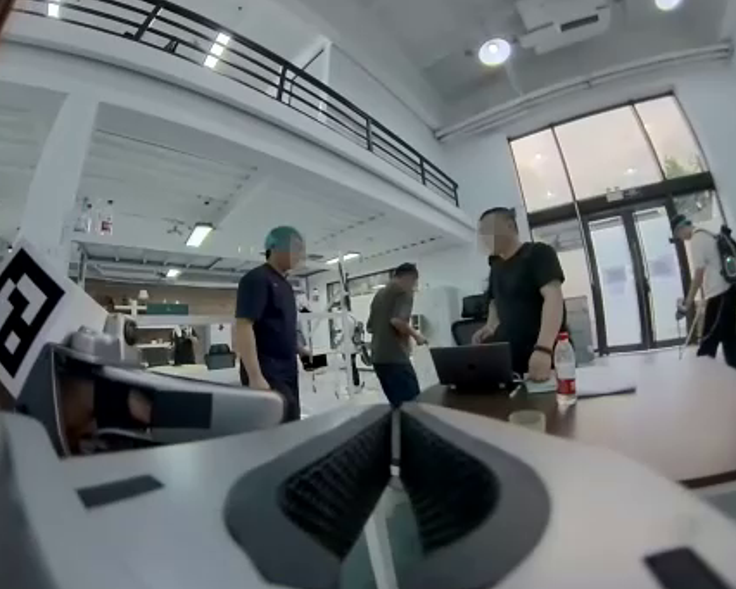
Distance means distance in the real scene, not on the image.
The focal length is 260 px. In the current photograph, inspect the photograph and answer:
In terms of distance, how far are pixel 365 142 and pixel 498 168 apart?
2.930 metres

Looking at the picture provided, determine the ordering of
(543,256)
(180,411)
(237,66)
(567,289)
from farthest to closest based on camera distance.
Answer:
(567,289), (237,66), (543,256), (180,411)

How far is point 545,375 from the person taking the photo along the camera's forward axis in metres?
0.882

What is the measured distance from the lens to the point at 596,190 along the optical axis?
3347 mm

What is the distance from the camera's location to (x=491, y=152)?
4457 mm

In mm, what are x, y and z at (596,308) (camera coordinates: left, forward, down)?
(-3789, 3413, 296)

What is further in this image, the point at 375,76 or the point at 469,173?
the point at 469,173

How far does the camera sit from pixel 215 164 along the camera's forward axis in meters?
2.227

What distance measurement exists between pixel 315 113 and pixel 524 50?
4044 millimetres

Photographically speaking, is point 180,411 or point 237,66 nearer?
point 180,411

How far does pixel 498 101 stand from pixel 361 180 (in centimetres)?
407.9

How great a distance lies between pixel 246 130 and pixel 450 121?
480.6cm

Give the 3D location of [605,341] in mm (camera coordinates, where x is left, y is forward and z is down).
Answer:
(-3880, 3290, 852)

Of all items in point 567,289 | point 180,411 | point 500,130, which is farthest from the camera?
point 500,130

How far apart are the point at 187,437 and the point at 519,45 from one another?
558.4cm

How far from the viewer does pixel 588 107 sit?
3.219m

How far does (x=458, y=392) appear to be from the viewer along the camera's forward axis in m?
0.991

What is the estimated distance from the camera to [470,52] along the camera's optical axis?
345.5 centimetres

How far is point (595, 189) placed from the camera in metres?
3.365

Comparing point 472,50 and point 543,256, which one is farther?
point 472,50

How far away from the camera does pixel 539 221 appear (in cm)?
408.0

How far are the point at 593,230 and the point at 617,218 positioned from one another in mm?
487

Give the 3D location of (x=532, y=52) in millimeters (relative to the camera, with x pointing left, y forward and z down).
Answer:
(-2876, 3019, -4372)
